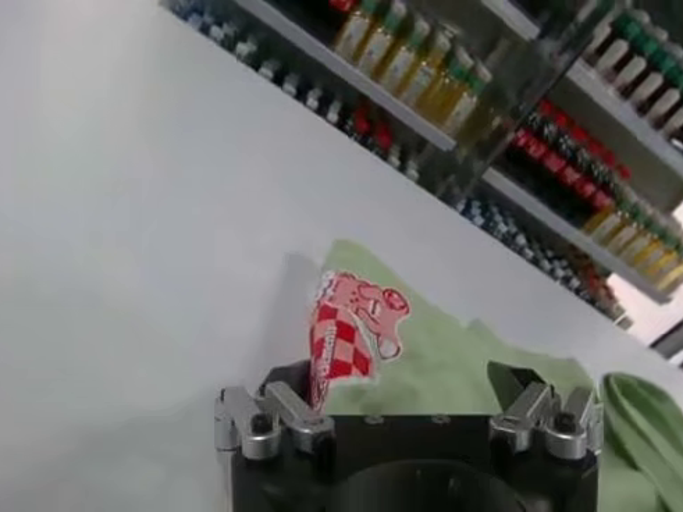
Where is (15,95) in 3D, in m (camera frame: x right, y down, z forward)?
(-0.179, -0.089, 0.265)

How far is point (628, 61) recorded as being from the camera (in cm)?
123.8

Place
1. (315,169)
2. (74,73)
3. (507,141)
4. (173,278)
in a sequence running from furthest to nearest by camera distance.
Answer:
(507,141)
(315,169)
(74,73)
(173,278)

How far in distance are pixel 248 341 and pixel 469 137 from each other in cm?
117.2

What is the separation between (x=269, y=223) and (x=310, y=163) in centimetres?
12.8

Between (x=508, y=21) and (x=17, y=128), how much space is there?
124.9 cm

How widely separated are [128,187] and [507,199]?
5.186ft

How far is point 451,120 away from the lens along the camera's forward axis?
4.286 ft

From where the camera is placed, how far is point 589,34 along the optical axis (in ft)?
3.521

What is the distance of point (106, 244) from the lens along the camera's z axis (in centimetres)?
22.5

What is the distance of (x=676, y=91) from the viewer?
125.6cm

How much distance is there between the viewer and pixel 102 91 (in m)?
0.314

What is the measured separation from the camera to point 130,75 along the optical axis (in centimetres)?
35.1

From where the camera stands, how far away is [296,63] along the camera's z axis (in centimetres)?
147.8

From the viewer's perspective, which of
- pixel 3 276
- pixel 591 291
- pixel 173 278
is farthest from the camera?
pixel 591 291

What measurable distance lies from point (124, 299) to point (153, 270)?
25 millimetres

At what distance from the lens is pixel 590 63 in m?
1.254

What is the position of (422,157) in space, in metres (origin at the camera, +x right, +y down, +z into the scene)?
(0.265, -0.318, 1.482)

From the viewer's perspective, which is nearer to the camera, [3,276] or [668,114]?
[3,276]

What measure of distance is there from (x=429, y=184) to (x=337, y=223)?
1.046 m

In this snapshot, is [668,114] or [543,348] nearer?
[543,348]

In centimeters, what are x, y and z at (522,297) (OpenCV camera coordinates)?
(20.3, 4.6, 50.0)

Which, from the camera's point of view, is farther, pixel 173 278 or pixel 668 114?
pixel 668 114
